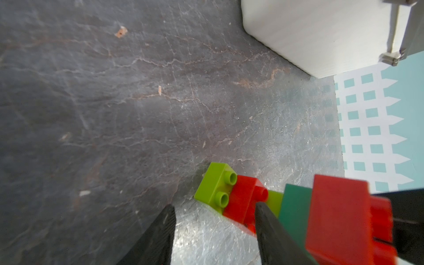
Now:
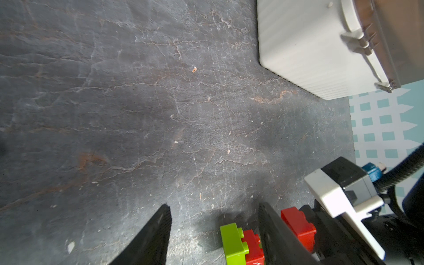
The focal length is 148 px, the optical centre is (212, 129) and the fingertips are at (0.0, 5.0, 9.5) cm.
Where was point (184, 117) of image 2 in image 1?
[101, 134]
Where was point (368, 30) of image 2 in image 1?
out of view
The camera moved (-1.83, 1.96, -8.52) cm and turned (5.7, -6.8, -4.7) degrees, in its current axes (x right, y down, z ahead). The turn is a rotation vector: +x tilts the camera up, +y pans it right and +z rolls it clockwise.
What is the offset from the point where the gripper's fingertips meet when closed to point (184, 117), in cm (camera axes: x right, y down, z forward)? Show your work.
In image 1: (101, 134)
Lens distortion: small
Corrected for the turn = (101, 134) rotated by (-5.7, 6.8, 4.7) degrees = (125, 140)
Disparity in x = 125 - 184 = -59 px
Pixels from centre = 125 - 212 = -87 px
Depth = (focal length · move right - pixels from centre · move ahead) / disparity = (148 · (-1.83) - (-87) · (-8.52)) / (-59) = (-270.84 - 741.24) / (-59) = -1012.08 / (-59) = 17.2 cm
Right of the camera = (x - centre x) · depth / focal length = (184 - 212) · 17.2 / 148 = -3.3 cm
Down from the camera = (y - centre y) · depth / focal length = (117 - 129) · 17.2 / 148 = -1.4 cm
From the fingertips = (right, down, depth) - fingertips = (-3.3, -1.4, 17.2) - (0.0, 5.0, 9.5) = (-3.3, -6.4, 7.7) cm
Between the fingers? no
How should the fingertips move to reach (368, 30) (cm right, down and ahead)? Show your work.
In image 1: out of view, so can't triangulate
Depth by eye ≈ 17.2 cm
Right of the camera ≈ 18.1 cm
Down from the camera ≈ -10.8 cm
From the fingertips = (right, down, depth) - fingertips = (18.1, -10.8, 17.2) - (0.0, 5.0, 9.5) = (18.1, -15.8, 7.7) cm
Between the fingers? no
